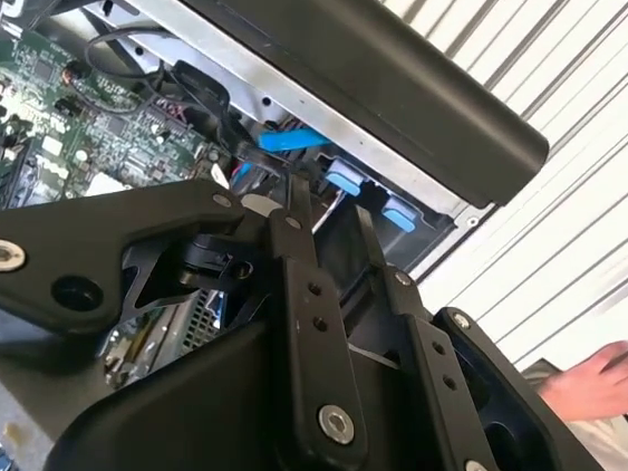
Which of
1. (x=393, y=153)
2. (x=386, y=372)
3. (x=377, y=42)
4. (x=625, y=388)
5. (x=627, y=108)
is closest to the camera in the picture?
(x=386, y=372)

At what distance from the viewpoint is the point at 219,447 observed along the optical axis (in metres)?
0.063

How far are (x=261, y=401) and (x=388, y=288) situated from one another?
0.174 ft

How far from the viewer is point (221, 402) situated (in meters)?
0.069

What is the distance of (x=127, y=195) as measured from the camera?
94mm

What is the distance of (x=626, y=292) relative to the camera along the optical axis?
16.68 inches

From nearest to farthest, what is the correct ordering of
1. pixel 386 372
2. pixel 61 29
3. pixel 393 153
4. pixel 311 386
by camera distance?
pixel 311 386 < pixel 386 372 < pixel 393 153 < pixel 61 29

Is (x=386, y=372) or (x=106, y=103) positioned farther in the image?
(x=106, y=103)

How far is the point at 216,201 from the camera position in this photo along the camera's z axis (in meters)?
0.109

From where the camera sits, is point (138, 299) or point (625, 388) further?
point (625, 388)

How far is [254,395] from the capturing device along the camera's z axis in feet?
0.239

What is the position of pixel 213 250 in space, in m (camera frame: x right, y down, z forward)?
(-0.024, 0.004, 0.105)

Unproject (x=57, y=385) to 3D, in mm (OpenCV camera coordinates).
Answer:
(-39, 23, 67)

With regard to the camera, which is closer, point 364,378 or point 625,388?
point 364,378

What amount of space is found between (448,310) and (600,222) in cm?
33.3

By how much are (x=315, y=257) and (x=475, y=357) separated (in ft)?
0.150

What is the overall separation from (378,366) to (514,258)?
13.81 inches

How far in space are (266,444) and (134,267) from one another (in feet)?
0.149

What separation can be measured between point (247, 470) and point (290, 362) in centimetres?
1.7

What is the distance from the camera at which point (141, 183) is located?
351mm

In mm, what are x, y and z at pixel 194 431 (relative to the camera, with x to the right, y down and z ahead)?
(-17, 28, 63)

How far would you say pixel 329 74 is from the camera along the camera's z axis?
0.520ft

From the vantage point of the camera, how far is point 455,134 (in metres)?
0.170
